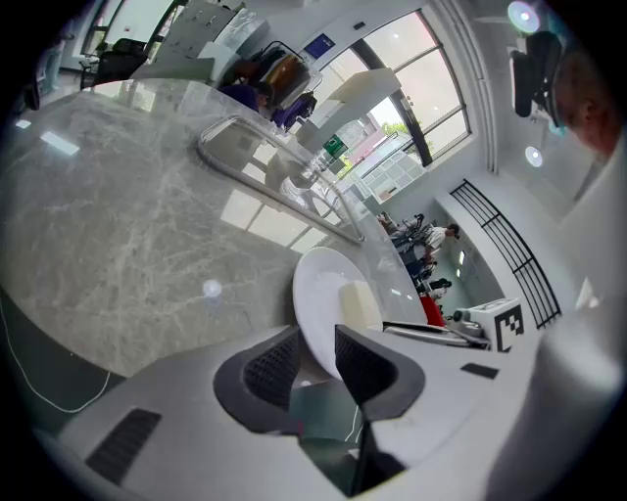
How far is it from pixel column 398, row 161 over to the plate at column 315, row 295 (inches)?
Estimated: 145.3 inches.
